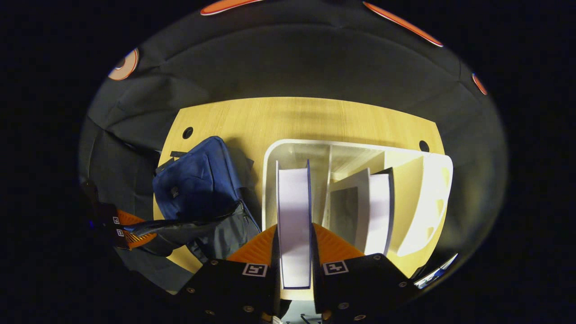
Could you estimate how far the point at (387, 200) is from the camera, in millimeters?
about 114 millimeters

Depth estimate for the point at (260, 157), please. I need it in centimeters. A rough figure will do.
about 38 centimeters

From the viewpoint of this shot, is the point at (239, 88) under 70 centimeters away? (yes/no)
yes

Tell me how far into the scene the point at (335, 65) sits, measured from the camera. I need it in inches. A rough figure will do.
about 8 inches

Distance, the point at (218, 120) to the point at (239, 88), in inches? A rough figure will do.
about 6 inches

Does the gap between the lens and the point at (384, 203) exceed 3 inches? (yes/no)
yes

